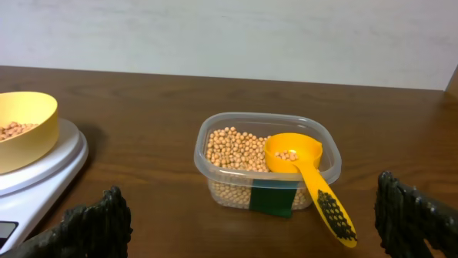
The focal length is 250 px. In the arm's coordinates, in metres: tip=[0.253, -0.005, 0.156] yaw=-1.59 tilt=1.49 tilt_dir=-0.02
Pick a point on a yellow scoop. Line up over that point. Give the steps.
Yellow scoop: at (295, 142)
Spot straight below the gripper: below the picture
Error right in the picture: about 0.069 m
Error up in the picture: about 0.188 m
Picture right, in the arm's axes = (cos(yaw), sin(yaw)) = (cos(-1.59), sin(-1.59)) = (-0.019, -1.000)
Picture up, in the arm's axes = (-sin(yaw), cos(yaw)) = (1.000, -0.019)
Move = error right * picture right + error up * picture up = 0.069 * (-0.019, -1.000) + 0.188 * (1.000, -0.019) = (0.187, -0.073) m
Goal = tip + move = (0.253, -0.005) + (0.187, -0.073) = (0.440, -0.078) m
Length of the move = sqrt(0.187^2 + (-0.073)^2) = 0.201 m
Lined up already (within 0.02 m)? 0.201 >= 0.02, so no
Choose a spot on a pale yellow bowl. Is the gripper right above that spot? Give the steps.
Pale yellow bowl: at (28, 107)
Spot straight below the gripper: below the picture
Error right in the picture: about -0.274 m
Error up in the picture: about 0.216 m
Picture right, in the arm's axes = (cos(yaw), sin(yaw)) = (cos(-1.59), sin(-1.59)) = (-0.019, -1.000)
Picture up, in the arm's axes = (-sin(yaw), cos(yaw)) = (1.000, -0.019)
Move = error right * picture right + error up * picture up = -0.274 * (-0.019, -1.000) + 0.216 * (1.000, -0.019) = (0.221, 0.270) m
Goal = tip + move = (0.253, -0.005) + (0.221, 0.270) = (0.474, 0.265) m
Length of the move = sqrt(0.221^2 + 0.270^2) = 0.349 m
Lined up (within 0.02 m)? 0.349 >= 0.02, so no
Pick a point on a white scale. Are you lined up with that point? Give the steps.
White scale: at (33, 185)
Spot straight below the gripper: below the picture
Error right in the picture: about -0.221 m
Error up in the picture: about 0.132 m
Picture right, in the arm's axes = (cos(yaw), sin(yaw)) = (cos(-1.59), sin(-1.59)) = (-0.019, -1.000)
Picture up, in the arm's axes = (-sin(yaw), cos(yaw)) = (1.000, -0.019)
Move = error right * picture right + error up * picture up = -0.221 * (-0.019, -1.000) + 0.132 * (1.000, -0.019) = (0.136, 0.218) m
Goal = tip + move = (0.253, -0.005) + (0.136, 0.218) = (0.389, 0.213) m
Length of the move = sqrt(0.136^2 + 0.218^2) = 0.257 m
Lined up (within 0.02 m)? 0.257 >= 0.02, so no
